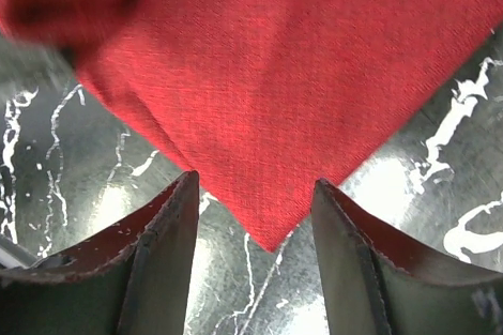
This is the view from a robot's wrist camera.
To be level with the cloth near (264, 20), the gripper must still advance 8.3 cm.
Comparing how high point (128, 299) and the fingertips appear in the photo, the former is lower.
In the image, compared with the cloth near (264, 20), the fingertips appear lower.
